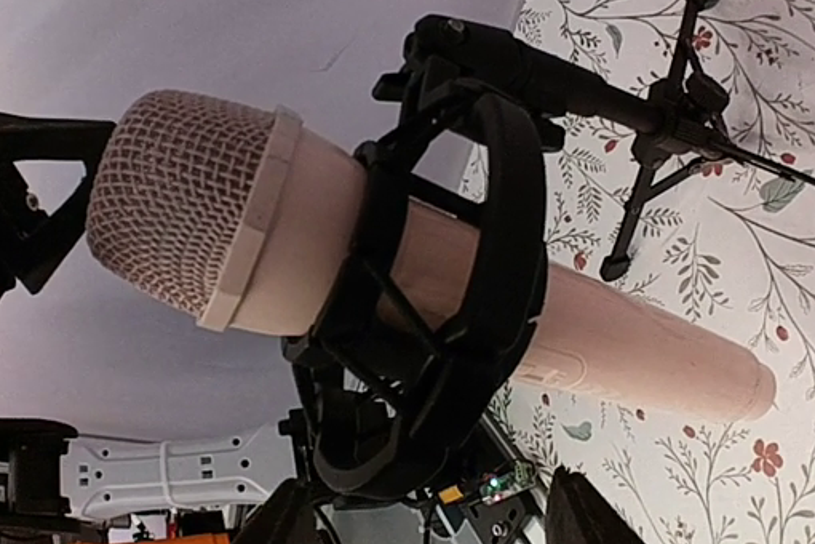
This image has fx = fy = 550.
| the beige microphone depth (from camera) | 9.1 cm. |
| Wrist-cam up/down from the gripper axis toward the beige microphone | Up. |
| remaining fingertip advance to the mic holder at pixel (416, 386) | 1.8 cm. |
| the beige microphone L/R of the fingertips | Left. |
